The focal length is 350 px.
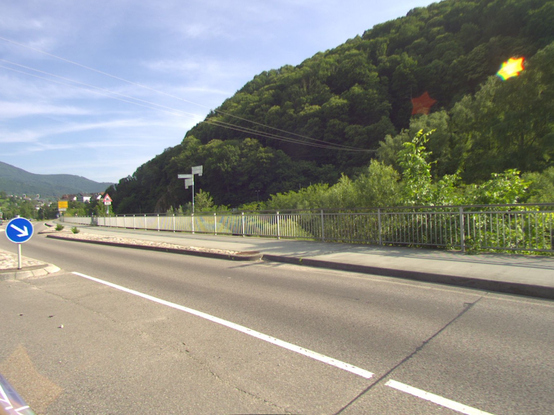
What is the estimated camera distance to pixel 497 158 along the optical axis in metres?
55.5

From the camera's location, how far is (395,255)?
8440 millimetres

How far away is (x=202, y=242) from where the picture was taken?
14.1 meters

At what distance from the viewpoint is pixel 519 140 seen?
181 feet

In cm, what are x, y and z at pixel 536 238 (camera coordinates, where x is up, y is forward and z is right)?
(-76, 876, 644)

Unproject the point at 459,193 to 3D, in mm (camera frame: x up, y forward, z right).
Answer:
(422, 10925, 5691)

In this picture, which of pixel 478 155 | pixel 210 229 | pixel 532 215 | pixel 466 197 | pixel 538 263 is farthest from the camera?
pixel 478 155

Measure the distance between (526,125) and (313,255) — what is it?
5972 centimetres

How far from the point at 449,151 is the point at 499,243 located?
2484 inches

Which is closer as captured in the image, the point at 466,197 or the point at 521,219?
the point at 521,219

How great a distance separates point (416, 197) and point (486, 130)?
60523mm

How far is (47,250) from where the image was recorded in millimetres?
14032

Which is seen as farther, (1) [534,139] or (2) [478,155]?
(2) [478,155]

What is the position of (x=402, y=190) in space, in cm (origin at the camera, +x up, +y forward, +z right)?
(55, 1127, 406)

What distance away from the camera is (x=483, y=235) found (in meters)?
9.73

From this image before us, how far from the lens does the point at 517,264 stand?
658cm

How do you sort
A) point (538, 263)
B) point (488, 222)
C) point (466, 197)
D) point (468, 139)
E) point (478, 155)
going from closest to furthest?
point (538, 263) < point (488, 222) < point (466, 197) < point (478, 155) < point (468, 139)

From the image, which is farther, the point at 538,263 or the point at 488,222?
the point at 488,222

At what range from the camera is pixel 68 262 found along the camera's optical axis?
1004 centimetres

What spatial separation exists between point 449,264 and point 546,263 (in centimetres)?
175

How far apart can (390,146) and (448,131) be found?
477 inches

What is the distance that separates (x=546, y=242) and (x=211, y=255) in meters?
9.25

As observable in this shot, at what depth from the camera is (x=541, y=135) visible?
5557 cm
